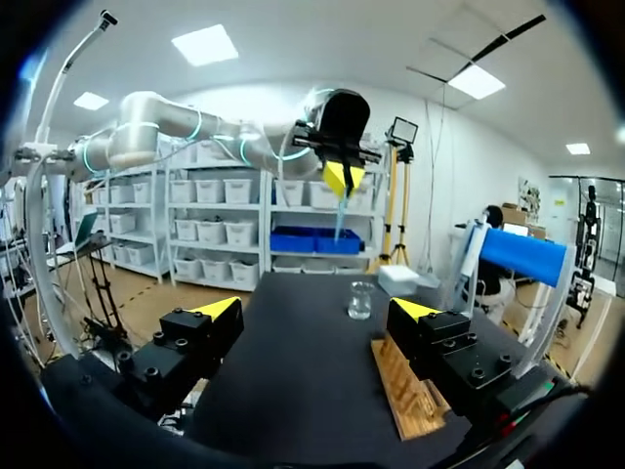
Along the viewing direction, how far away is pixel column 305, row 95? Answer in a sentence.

The camera is 2.22 m from pixel column 305, row 95.

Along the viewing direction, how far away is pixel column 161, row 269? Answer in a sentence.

The camera is 2.00 m from pixel column 161, row 269.

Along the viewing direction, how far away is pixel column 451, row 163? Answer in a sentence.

The camera is 2.41 m from pixel column 451, row 163.

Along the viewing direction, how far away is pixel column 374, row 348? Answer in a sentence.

The camera is 0.36 m from pixel column 374, row 348.

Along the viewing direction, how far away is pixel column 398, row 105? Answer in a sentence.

The camera is 2.28 m from pixel column 398, row 105.

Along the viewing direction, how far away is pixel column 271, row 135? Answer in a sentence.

The camera is 0.41 m from pixel column 271, row 135.

